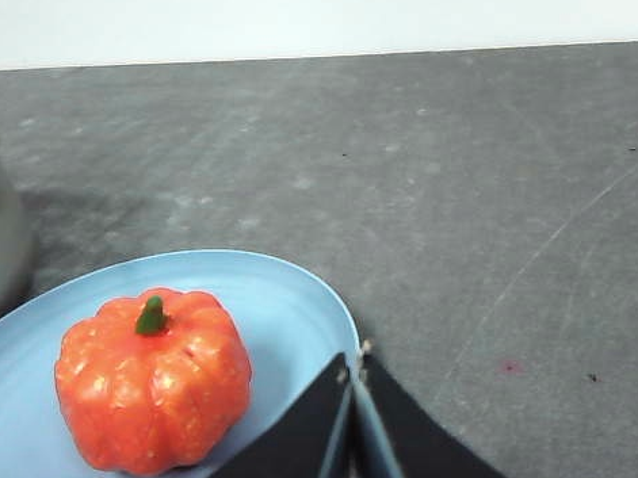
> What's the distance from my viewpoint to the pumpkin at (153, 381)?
Roughly 23.3 cm
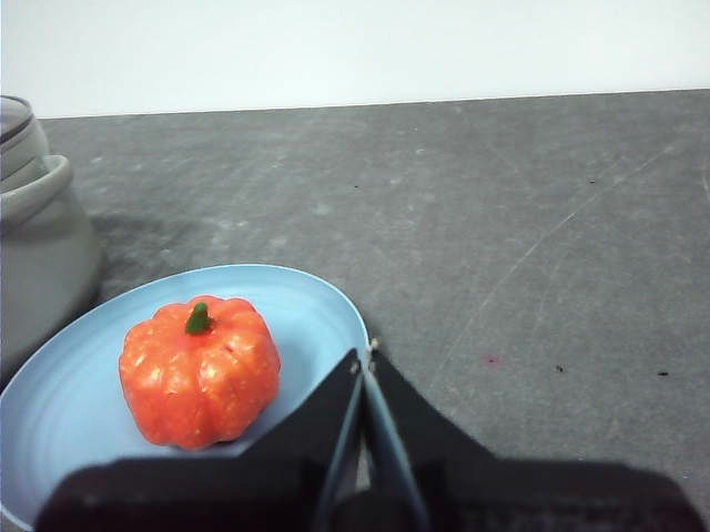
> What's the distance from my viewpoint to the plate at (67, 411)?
Roughly 28.5 cm
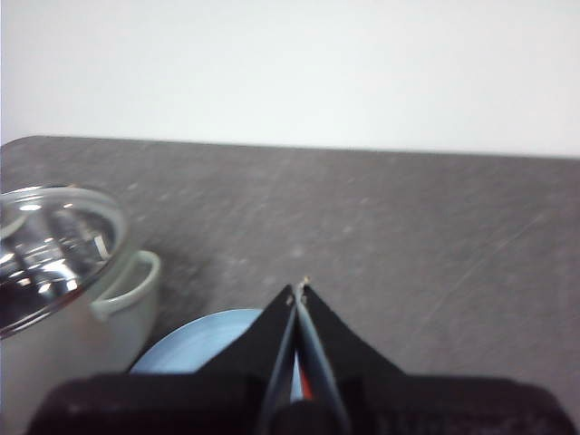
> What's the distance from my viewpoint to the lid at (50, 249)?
Roughly 46.2 cm
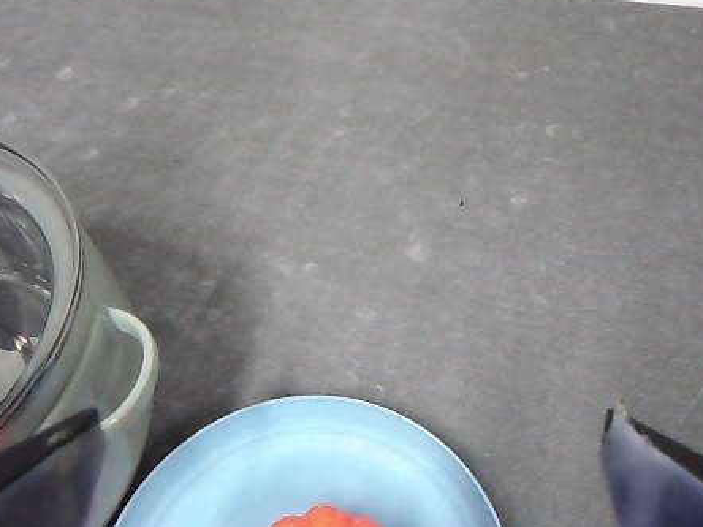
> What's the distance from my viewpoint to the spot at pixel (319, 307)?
Roughly 45.9 cm
